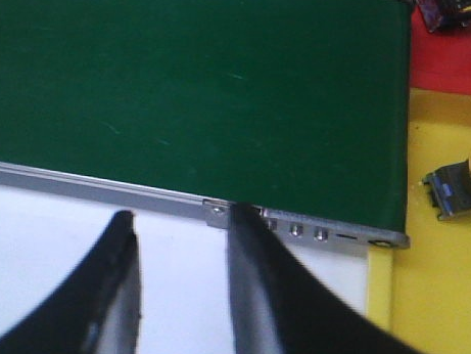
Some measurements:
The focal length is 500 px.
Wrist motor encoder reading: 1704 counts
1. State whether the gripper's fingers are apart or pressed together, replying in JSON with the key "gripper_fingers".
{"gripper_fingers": "apart"}
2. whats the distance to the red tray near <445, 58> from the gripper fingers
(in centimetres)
About 33.9 cm.
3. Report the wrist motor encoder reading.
1704 counts
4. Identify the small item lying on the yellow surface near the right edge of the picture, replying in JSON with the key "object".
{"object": "small black block-like part"}
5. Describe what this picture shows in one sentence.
Two blurry dark gripper fingers reach over a white surface toward a dark green panel with a metallic edge, with yellow and red areas holding small dark parts on the right.
